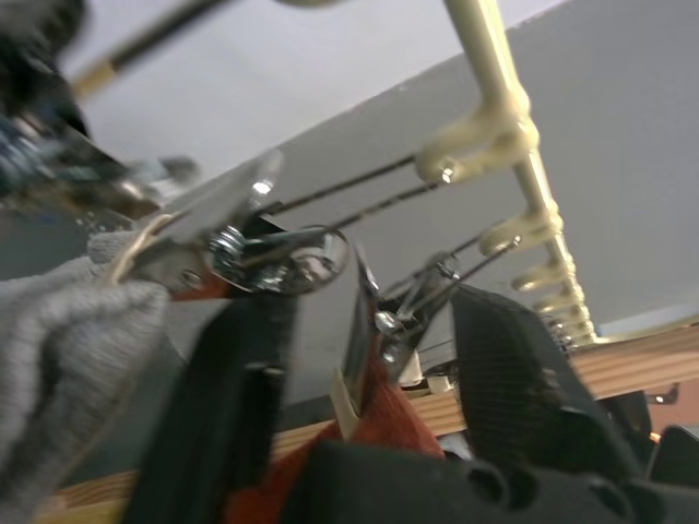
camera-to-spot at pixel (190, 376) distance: 0.061 m.
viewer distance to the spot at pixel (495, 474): 0.050 m.
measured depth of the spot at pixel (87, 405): 0.071 m.
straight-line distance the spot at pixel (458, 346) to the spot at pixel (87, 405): 0.071 m.
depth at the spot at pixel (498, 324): 0.086 m.
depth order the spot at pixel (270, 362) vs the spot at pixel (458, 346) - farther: The spot at pixel (458, 346).
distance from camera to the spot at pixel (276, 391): 0.067 m.
